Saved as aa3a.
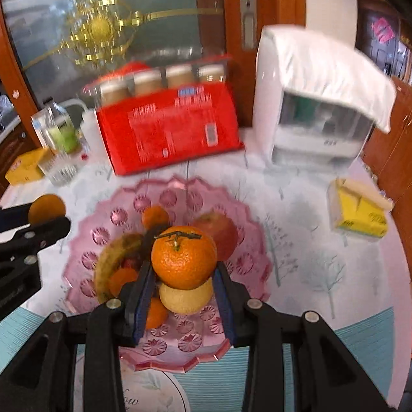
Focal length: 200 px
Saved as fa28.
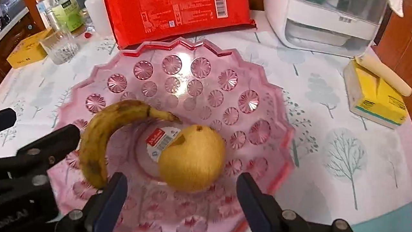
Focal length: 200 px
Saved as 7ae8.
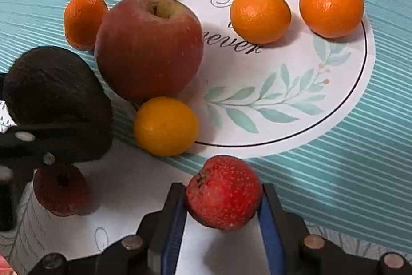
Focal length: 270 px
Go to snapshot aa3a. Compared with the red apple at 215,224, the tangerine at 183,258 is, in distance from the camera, closer.
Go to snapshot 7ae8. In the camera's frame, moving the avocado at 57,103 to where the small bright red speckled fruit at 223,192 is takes 80 millimetres right, 36 millimetres down and 11 millimetres back.
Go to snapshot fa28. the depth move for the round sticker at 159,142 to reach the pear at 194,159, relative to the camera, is closer
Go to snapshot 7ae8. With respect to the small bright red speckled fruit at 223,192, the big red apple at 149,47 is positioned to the left in the frame.
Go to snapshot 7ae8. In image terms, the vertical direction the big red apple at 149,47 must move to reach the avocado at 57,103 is down.
